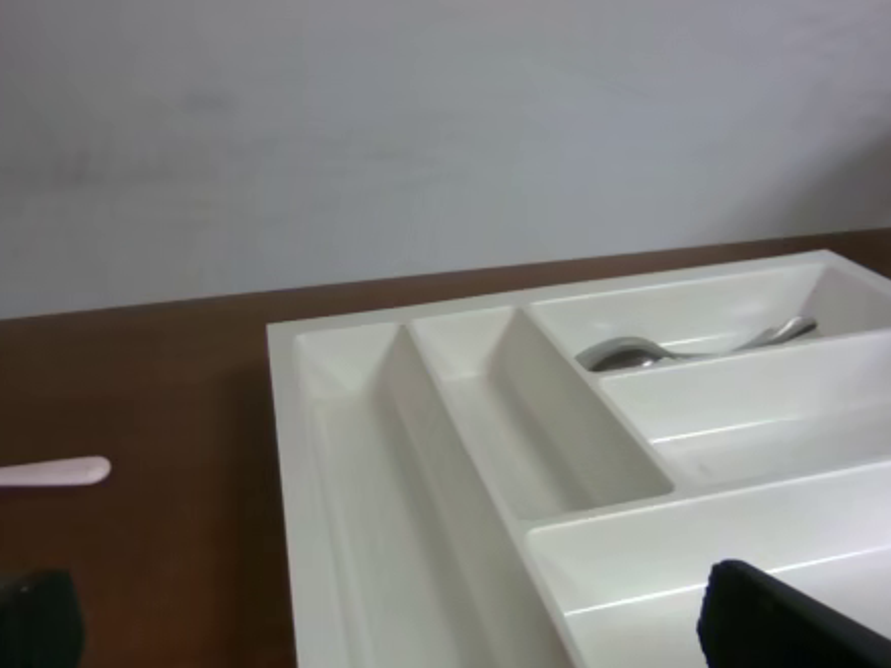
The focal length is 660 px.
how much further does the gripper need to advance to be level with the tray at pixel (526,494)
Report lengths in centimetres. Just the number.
22.3

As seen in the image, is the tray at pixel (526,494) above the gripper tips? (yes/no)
Yes

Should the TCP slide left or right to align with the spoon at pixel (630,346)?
right

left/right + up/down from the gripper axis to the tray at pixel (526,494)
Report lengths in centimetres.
right 7.1; down 14.9

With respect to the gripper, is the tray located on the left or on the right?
right

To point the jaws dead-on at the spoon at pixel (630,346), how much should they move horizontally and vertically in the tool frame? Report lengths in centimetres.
right 16.6; down 12.1

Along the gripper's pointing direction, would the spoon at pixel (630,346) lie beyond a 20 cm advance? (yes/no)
Yes

